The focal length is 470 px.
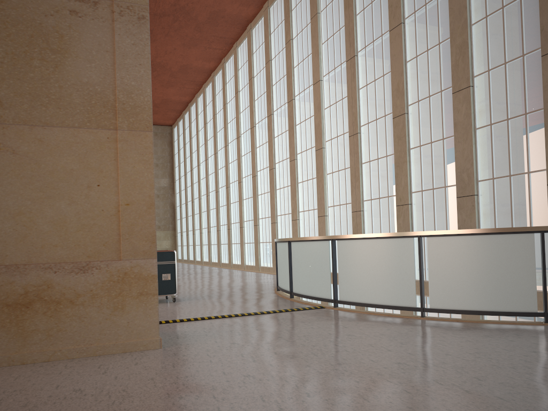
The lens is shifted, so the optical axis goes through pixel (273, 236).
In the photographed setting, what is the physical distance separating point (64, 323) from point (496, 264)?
24.8 feet

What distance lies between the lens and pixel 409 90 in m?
18.2

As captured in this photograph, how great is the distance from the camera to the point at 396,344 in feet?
24.0

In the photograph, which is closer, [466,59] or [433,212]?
[466,59]

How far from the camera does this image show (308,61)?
84.6 feet

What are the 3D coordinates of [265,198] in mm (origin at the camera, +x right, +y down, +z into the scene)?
(-603, -2579, 32361)

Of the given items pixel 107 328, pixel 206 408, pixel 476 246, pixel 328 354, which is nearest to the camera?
pixel 206 408

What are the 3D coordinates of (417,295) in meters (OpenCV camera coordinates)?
(5.48, 2.25, 18.05)

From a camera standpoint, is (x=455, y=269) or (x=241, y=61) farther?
(x=241, y=61)

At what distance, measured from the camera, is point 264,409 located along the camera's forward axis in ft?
15.3

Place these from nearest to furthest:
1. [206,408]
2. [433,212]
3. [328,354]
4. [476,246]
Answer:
[206,408] → [328,354] → [476,246] → [433,212]

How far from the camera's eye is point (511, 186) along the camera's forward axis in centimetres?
1400

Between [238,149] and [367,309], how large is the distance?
780 inches

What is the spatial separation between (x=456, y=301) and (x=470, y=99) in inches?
341

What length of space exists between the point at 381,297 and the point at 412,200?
881 centimetres

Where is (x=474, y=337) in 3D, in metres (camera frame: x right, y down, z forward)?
(3.22, 1.63, 7.61)

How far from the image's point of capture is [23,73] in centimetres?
704

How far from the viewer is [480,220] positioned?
49.7 ft

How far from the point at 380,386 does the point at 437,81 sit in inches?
563

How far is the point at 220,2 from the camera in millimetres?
30726

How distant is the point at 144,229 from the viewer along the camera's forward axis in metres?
7.63

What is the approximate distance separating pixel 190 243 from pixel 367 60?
37.1 meters

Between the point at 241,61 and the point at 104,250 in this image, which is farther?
the point at 241,61
